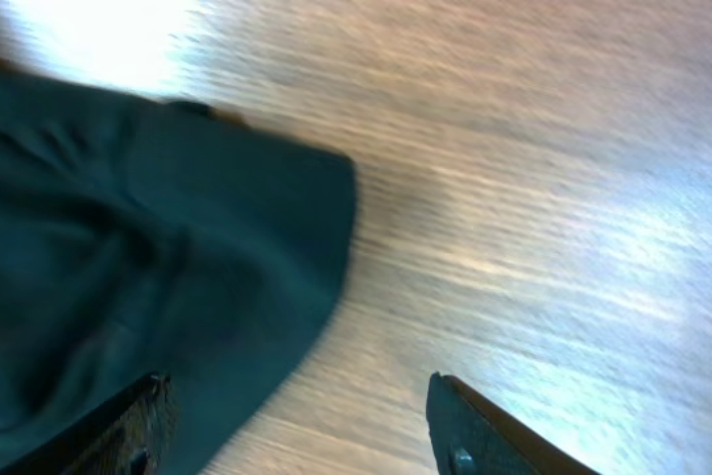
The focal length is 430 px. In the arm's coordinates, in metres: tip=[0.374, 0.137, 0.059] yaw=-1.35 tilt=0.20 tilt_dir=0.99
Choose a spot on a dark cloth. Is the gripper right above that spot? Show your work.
Dark cloth: pixel (115, 231)
Spot straight below the gripper: (326, 278)
Error right in the image ≈ -0.085 m
Error up in the image ≈ 0.013 m
Image right, in the arm's axes = (cos(yaw), sin(yaw)) = (cos(-1.35), sin(-1.35)) = (0.219, -0.976)
Image up, in the arm's axes = (-sin(yaw), cos(yaw)) = (0.976, 0.219)
Move = error right * image right + error up * image up = -0.085 * (0.219, -0.976) + 0.013 * (0.976, 0.219) = (-0.006, 0.086) m
New position = tip + move = (0.374, 0.137) + (-0.006, 0.086) = (0.368, 0.223) m
Distance to move = sqrt((-0.006)^2 + 0.086^2) = 0.086 m
Lined up (within 0.02 m)? 0.086 >= 0.02, so no
